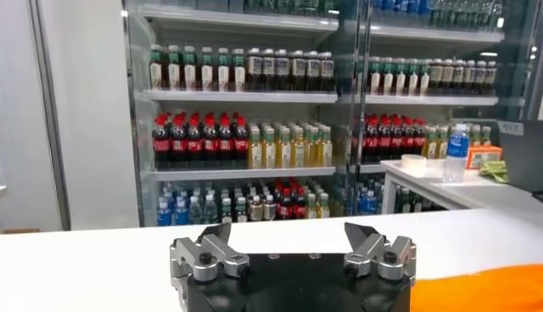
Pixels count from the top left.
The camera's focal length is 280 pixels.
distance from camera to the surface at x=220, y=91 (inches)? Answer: 49.2 in
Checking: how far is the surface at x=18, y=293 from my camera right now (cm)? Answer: 39.8 cm
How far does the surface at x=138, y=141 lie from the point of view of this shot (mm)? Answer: 1132 mm
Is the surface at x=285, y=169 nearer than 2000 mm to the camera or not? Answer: yes
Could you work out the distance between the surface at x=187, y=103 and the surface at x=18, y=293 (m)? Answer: 1.217 m
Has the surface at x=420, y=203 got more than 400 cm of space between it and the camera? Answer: no
